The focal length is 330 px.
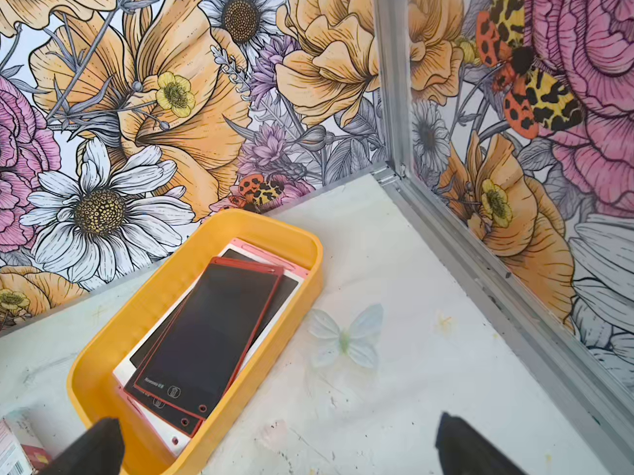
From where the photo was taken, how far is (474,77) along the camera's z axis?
43.1 cm

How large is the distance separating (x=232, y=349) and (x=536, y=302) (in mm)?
409

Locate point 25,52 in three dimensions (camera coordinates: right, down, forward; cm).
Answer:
(-40.0, -23.6, 40.8)

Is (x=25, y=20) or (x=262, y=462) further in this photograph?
(x=25, y=20)

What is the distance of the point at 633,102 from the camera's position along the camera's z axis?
11.01 inches

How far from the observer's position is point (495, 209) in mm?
489

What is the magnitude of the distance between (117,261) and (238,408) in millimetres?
441

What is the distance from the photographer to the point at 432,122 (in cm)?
55.9

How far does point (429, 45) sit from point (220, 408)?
0.52m

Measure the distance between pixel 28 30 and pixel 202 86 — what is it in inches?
9.03

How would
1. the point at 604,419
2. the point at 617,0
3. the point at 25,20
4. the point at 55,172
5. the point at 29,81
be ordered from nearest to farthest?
the point at 617,0
the point at 604,419
the point at 25,20
the point at 29,81
the point at 55,172

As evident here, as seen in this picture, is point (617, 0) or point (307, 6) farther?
point (307, 6)

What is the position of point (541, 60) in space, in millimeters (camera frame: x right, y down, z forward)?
(207, -154, 336)

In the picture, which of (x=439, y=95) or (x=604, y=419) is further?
(x=439, y=95)

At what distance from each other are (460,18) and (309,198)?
0.34 metres

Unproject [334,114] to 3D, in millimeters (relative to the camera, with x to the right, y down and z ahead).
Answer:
(28, -210, 614)

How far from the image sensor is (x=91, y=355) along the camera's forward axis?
43.7 cm

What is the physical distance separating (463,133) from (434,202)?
13.9 cm

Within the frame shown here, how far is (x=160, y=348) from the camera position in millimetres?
465

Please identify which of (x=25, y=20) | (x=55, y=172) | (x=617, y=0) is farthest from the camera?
(x=55, y=172)

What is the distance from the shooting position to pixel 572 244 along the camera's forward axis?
1.256 feet

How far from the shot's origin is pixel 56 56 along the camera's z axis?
1.385 feet

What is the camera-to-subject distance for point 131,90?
0.48m
